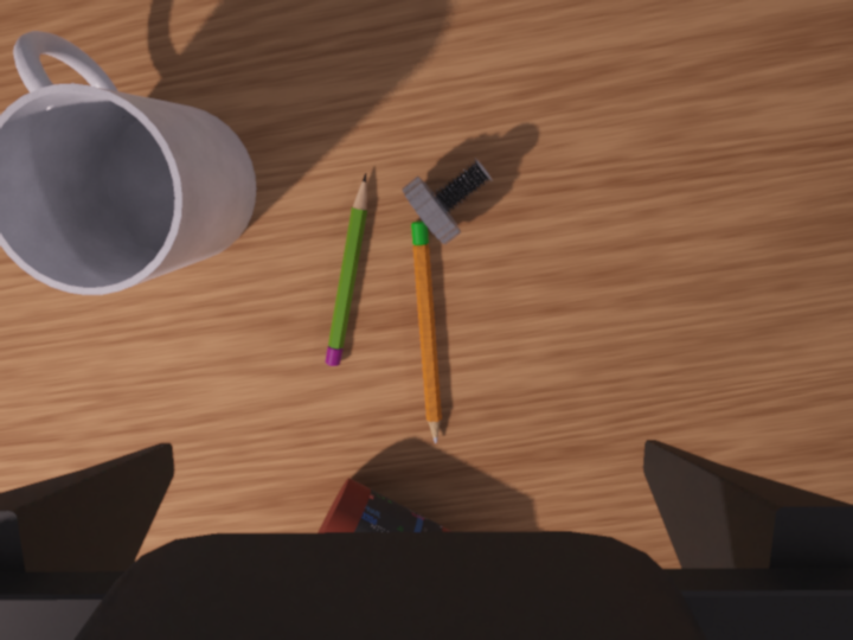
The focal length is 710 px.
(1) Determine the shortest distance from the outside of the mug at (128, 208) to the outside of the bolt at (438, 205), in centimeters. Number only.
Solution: 8.5
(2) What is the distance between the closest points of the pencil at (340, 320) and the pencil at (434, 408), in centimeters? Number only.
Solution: 2.5
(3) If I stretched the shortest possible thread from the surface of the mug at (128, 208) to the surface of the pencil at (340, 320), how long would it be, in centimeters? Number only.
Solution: 5.6
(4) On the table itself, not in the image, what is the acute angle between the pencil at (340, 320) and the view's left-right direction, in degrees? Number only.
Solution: 79
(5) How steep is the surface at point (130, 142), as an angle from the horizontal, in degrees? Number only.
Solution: 0
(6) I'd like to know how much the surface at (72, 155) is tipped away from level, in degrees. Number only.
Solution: 90
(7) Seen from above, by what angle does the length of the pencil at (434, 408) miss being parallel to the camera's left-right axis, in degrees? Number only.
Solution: 86
